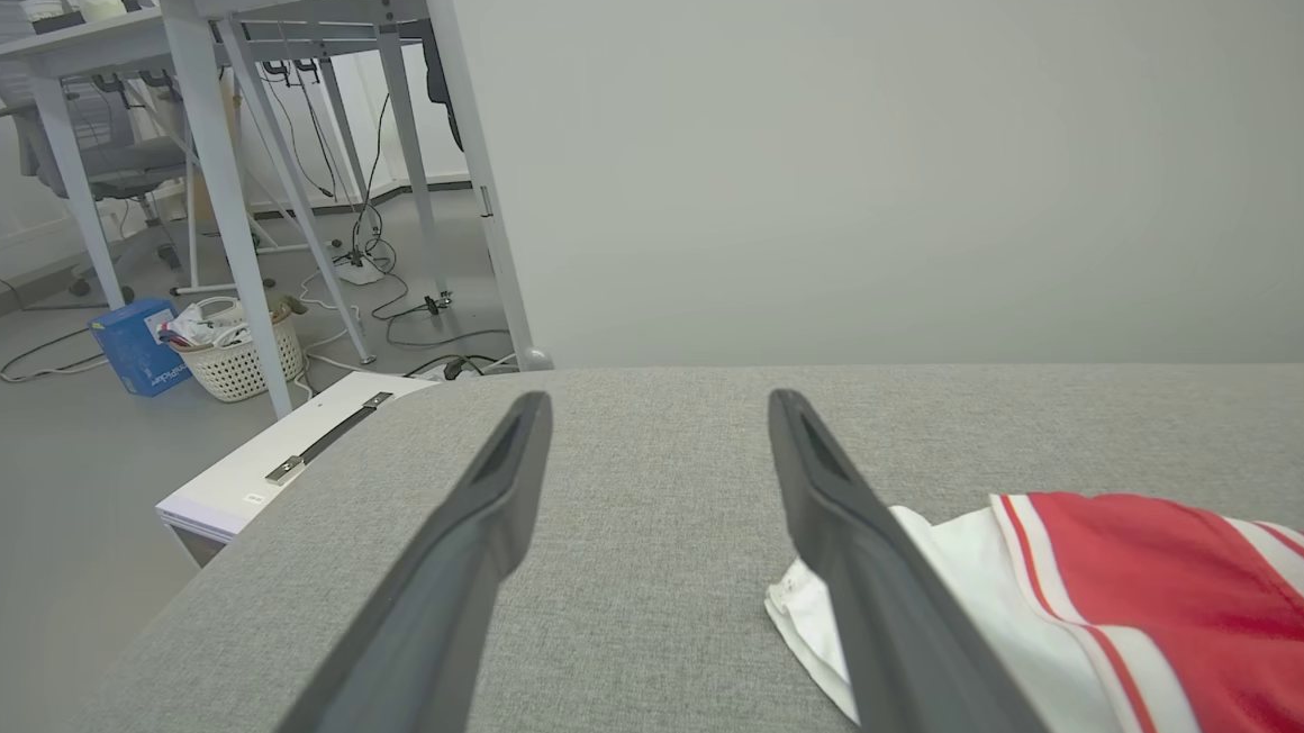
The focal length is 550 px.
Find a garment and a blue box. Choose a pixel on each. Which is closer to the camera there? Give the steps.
Garment: pixel (1164, 613), depth ~ 18.9 cm
Blue box: pixel (150, 369), depth ~ 126.5 cm
Depths: 18.9 < 126.5
Closer: garment
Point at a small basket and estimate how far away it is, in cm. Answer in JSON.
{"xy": [225, 369], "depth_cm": 117.0}
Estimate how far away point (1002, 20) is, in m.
0.43
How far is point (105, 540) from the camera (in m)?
0.88
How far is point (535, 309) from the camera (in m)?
0.69
